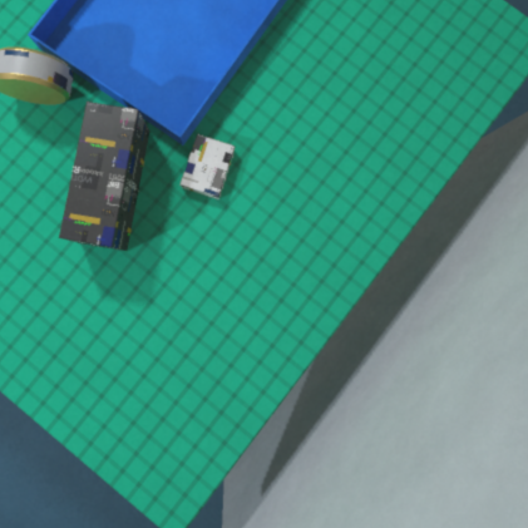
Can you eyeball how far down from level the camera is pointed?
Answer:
approximately 86 degrees
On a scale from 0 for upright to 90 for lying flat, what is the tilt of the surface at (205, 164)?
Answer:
approximately 90 degrees
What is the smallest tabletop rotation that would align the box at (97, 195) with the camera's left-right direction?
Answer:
approximately 81 degrees
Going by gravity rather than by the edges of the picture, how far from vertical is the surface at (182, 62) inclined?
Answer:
approximately 90 degrees
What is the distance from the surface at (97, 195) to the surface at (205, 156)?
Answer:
approximately 13.3 cm
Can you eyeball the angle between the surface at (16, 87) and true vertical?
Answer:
approximately 0 degrees
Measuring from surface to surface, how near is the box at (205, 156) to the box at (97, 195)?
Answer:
approximately 4.9 cm
